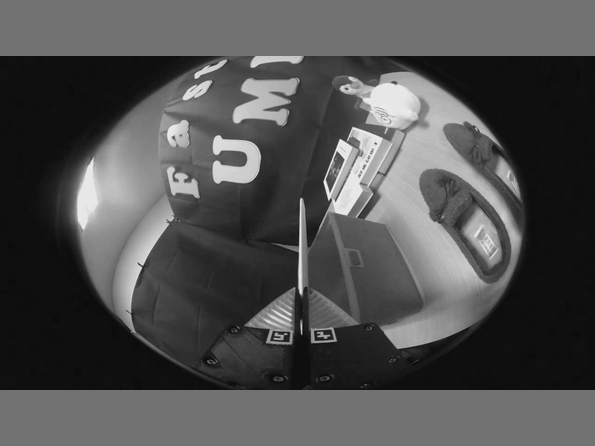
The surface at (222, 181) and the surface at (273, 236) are 0.57 m apart.
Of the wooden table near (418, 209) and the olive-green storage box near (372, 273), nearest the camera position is the olive-green storage box.
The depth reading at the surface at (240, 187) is 0.84 m.
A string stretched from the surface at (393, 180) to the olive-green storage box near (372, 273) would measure 0.30 m.
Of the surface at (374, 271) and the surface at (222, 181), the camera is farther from the surface at (222, 181).
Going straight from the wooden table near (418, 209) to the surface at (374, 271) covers 0.19 m.
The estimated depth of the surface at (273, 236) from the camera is 1.11 m.
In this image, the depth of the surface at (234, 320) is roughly 0.63 m.
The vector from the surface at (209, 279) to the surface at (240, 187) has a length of 0.67 m.
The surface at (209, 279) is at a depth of 0.76 m.
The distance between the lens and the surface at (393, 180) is 0.34 m.
